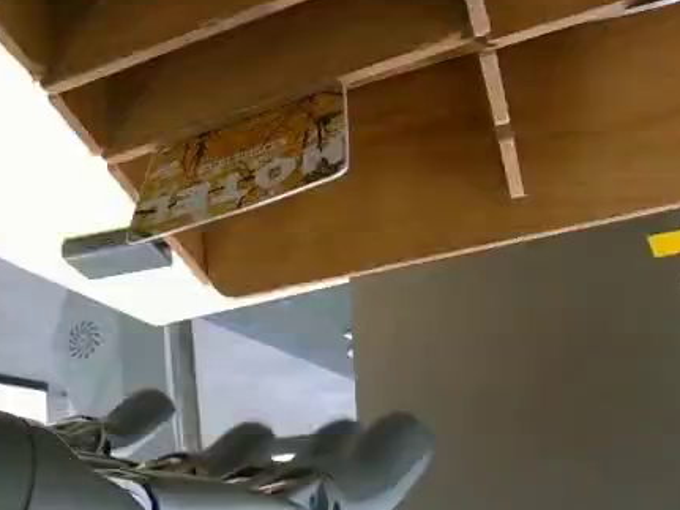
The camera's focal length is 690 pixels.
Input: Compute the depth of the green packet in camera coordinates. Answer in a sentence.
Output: No green packet in view, so I can't say.
Input: Can you see the yellow printed card? True or false?
Output: True.
